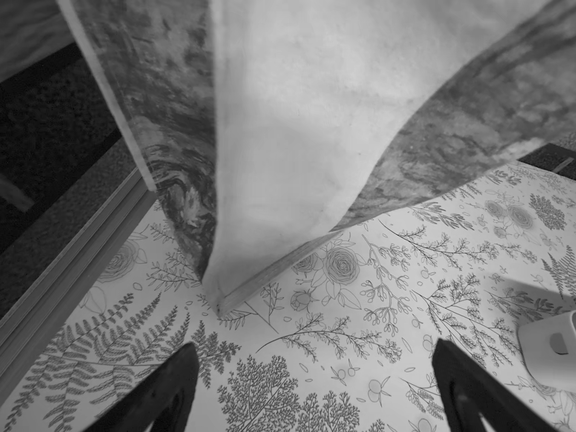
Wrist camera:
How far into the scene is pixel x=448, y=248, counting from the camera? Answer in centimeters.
28.3 cm.

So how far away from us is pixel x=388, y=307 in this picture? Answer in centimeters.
23.9 cm.

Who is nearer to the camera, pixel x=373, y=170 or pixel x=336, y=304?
Pixel x=373, y=170.

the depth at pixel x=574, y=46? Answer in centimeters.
6.4 cm.

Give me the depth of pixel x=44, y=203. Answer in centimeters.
25.5 cm.

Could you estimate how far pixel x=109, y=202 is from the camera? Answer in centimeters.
31.0 cm.

